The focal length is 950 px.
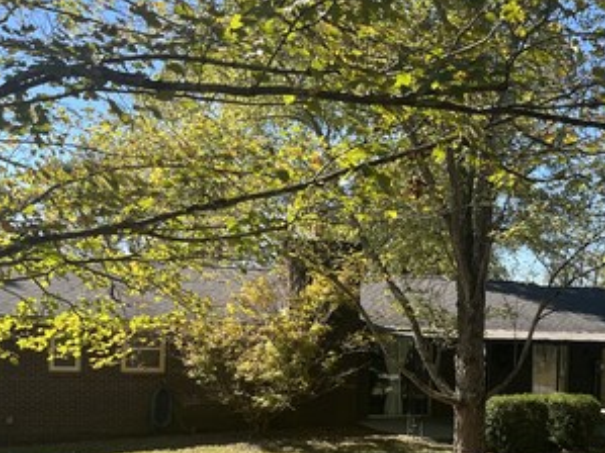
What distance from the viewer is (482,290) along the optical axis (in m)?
16.1

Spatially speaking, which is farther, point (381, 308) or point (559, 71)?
point (381, 308)

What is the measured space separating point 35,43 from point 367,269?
1247 cm

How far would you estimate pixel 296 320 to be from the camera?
19.1m

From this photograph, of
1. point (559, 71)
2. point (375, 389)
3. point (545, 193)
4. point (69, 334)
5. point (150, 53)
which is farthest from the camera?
point (375, 389)

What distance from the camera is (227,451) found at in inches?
720

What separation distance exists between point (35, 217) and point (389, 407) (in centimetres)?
1887

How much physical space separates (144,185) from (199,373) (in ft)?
43.8

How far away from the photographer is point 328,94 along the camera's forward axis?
4.89 metres

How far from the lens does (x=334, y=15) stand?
545 centimetres

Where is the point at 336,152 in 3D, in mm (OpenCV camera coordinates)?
(243, -510, 6719)

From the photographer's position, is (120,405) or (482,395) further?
(120,405)

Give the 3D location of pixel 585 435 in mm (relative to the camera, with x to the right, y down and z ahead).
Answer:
(5668, 4181, 18543)

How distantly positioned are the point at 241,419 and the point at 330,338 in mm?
2823

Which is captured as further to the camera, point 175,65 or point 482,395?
point 482,395

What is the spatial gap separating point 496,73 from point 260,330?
14.7m

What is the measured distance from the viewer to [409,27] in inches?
259

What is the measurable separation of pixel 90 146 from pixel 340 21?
10.4 feet

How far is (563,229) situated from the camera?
15.7 meters

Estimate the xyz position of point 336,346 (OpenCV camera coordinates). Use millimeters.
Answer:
(809, 2827, 22101)

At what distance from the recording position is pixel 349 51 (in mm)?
6045

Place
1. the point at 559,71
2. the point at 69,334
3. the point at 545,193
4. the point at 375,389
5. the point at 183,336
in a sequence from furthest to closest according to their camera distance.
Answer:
the point at 375,389 → the point at 183,336 → the point at 545,193 → the point at 69,334 → the point at 559,71

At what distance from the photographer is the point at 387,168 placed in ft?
21.4
